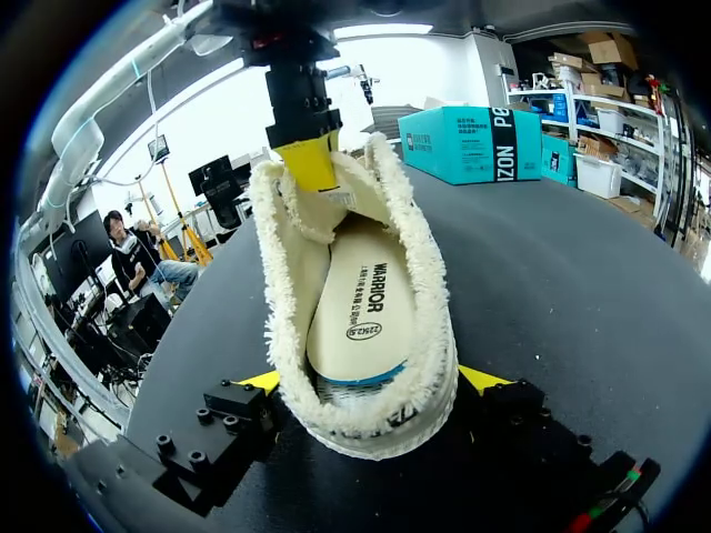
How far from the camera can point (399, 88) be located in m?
2.407

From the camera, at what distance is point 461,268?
177mm

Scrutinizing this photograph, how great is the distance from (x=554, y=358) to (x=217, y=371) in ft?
0.703

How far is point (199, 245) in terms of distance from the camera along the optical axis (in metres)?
2.447

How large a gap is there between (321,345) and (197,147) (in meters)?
3.984

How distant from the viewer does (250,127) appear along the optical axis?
242.9 centimetres

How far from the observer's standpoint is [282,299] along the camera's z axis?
87 mm

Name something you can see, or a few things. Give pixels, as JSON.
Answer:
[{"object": "shoe tongue", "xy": [324, 201]}]

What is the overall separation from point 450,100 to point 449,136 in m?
3.442

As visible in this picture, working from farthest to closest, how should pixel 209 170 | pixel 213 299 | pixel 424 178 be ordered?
pixel 209 170 > pixel 424 178 > pixel 213 299

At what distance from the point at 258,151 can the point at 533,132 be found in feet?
11.136

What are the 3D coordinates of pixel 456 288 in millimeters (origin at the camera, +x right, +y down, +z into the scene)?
(61, 4, 159)

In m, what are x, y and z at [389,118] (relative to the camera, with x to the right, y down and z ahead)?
(0.233, -2.054, 2.397)

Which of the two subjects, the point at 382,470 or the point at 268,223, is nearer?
the point at 382,470

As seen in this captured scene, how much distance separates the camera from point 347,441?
0.200 feet

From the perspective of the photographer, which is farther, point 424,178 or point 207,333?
point 424,178

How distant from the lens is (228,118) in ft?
7.418

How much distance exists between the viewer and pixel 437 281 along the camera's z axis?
77 mm
